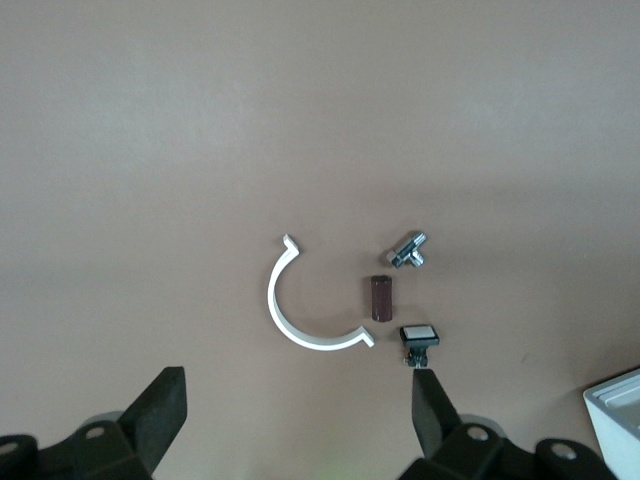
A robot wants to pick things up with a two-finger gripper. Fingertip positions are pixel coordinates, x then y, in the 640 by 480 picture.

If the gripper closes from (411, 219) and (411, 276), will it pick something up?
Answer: Yes

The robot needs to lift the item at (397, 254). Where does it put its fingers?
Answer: [[398, 236], [422, 268]]

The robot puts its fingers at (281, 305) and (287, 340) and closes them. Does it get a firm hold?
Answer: No

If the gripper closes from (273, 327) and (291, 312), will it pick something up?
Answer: Yes

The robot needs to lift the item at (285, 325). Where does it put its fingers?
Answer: [[275, 329], [292, 316]]

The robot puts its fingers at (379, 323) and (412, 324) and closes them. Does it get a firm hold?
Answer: No

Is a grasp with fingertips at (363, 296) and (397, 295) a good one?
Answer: Yes

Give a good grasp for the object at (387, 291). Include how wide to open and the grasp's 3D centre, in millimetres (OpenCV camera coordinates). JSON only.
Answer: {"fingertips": [[364, 297], [396, 295]], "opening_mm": 47, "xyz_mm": [82, 75, 556]}

